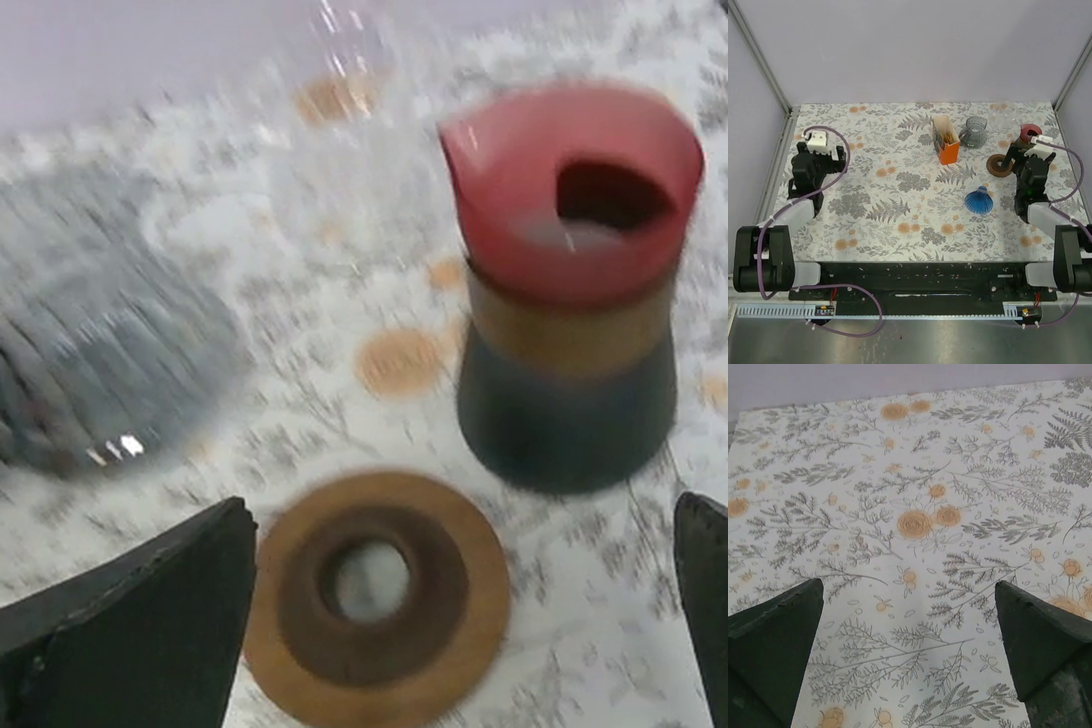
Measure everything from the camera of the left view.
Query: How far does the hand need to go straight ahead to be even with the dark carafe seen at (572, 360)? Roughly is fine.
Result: 9 centimetres
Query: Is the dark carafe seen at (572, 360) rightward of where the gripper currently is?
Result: Yep
